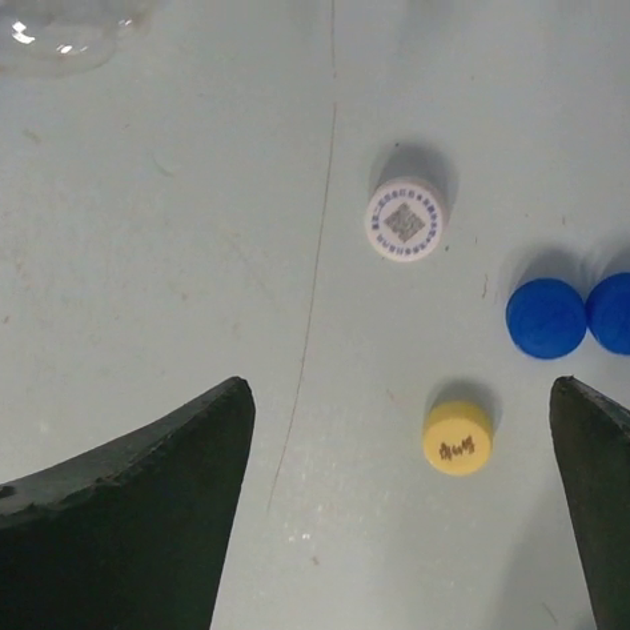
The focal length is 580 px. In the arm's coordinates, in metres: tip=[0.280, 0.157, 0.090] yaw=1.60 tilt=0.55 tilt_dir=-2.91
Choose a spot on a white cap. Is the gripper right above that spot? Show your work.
White cap: pixel (405, 220)
Spot straight below the gripper: (428, 293)
Offset right in the picture: about -0.007 m
Offset up in the picture: about 0.031 m
Picture right, in the arm's axes = (cos(yaw), sin(yaw)) = (cos(1.60), sin(1.60)) = (-0.029, 1.000)
Picture up, in the arm's axes = (-sin(yaw), cos(yaw)) = (-1.000, -0.029)
Move = offset right * picture right + offset up * picture up = -0.007 * (-0.029, 1.000) + 0.031 * (-1.000, -0.029) = (-0.031, -0.008) m
Target = tip + move = (0.280, 0.157) + (-0.031, -0.008) = (0.249, 0.149) m
Length of the move = sqrt((-0.031)^2 + (-0.008)^2) = 0.032 m
Lined up (within 0.02 m)? 0.032 >= 0.02, so no
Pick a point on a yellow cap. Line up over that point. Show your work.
Yellow cap: pixel (457, 437)
Spot straight below the gripper: (428, 293)
Offset right in the picture: about 0.013 m
Offset up in the picture: about -0.058 m
Picture right, in the arm's axes = (cos(yaw), sin(yaw)) = (cos(1.60), sin(1.60)) = (-0.029, 1.000)
Picture up, in the arm's axes = (-sin(yaw), cos(yaw)) = (-1.000, -0.029)
Move = offset right * picture right + offset up * picture up = 0.013 * (-0.029, 1.000) + (-0.058) * (-1.000, -0.029) = (0.058, 0.015) m
Target = tip + move = (0.280, 0.157) + (0.058, 0.015) = (0.338, 0.172) m
Length of the move = sqrt(0.058^2 + 0.015^2) = 0.060 m
Lined up before the move (within 0.02 m)? 0.060 >= 0.02, so no
